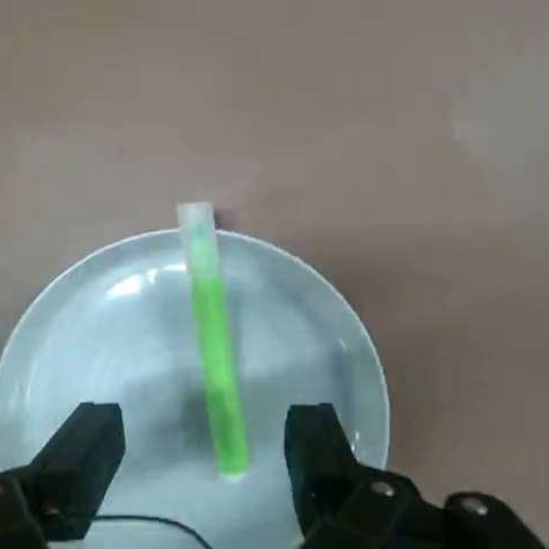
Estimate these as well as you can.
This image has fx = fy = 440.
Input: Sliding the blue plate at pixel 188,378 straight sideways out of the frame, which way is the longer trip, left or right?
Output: Right
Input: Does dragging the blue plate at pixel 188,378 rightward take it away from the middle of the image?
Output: No
